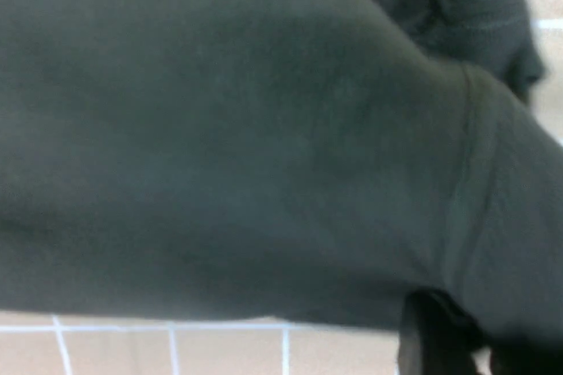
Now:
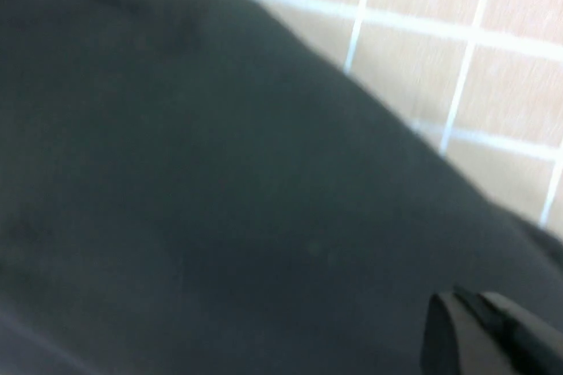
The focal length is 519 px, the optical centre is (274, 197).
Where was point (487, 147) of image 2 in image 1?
out of view
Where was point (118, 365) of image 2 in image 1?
out of view
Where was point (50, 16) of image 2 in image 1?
out of view
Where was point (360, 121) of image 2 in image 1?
out of view
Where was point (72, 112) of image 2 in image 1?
out of view
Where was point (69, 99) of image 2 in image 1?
out of view
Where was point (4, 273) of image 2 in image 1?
out of view
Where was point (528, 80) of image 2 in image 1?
out of view
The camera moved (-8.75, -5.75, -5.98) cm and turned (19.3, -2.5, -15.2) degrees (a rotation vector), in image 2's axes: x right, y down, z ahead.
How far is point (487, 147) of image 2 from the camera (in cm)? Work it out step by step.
Same point in image 1: out of view, so can't triangulate
Depth ≈ 22.4 cm
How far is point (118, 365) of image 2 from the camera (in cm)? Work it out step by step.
Same point in image 1: out of view, so can't triangulate
Depth ≈ 23.5 cm
